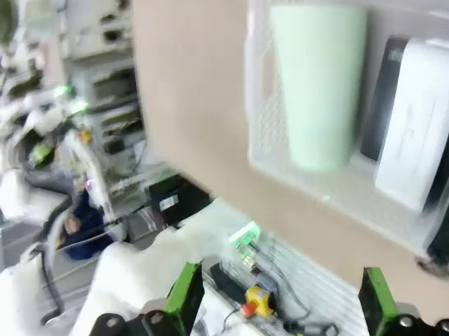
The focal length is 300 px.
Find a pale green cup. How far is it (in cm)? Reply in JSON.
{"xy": [319, 39], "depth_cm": 22.5}
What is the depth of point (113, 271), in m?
0.594
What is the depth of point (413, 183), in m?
0.216
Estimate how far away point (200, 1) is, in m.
0.397
